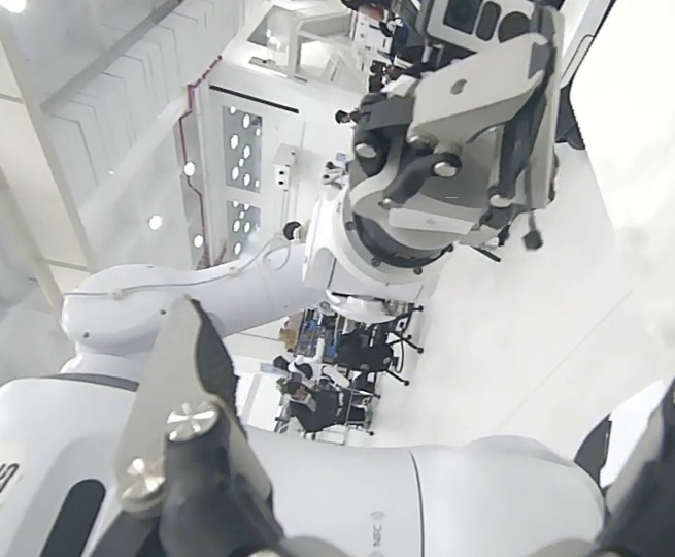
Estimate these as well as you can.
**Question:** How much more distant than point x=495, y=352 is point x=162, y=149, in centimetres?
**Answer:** 336 cm.

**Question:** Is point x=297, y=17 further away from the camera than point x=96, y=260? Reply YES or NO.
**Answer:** YES.

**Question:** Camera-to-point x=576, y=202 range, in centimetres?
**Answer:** 182 cm.

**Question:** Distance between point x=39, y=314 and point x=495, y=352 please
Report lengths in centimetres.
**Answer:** 437 cm.

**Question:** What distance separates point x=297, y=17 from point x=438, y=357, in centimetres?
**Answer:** 443 cm.

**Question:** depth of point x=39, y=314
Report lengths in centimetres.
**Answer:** 504 cm.

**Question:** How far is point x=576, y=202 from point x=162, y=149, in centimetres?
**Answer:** 498 cm.

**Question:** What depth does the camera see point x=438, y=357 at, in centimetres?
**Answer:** 352 cm.

